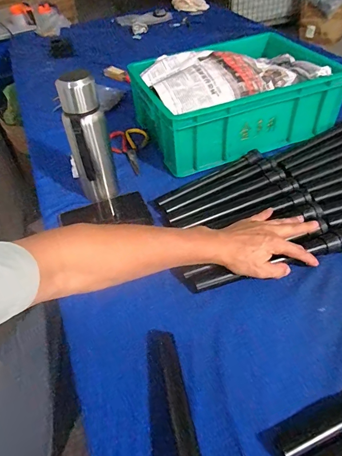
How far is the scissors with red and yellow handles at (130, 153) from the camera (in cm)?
79.9
